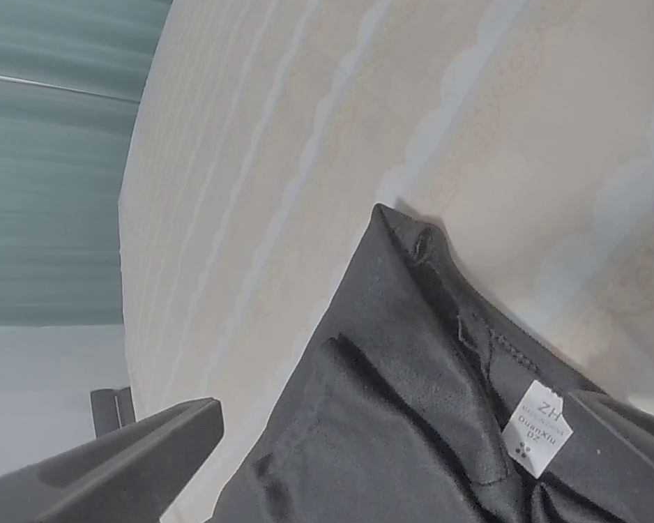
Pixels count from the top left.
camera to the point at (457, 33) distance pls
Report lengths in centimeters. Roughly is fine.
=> Roughly 12 cm from the viewpoint.
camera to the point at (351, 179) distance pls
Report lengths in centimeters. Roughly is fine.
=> Roughly 18 cm from the viewpoint.
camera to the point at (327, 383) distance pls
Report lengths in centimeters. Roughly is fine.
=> Roughly 17 cm from the viewpoint.
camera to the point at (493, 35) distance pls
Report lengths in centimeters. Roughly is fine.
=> Roughly 11 cm from the viewpoint.
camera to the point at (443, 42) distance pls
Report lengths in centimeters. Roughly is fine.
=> Roughly 13 cm from the viewpoint.
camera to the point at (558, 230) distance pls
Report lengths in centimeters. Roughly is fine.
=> Roughly 10 cm from the viewpoint.
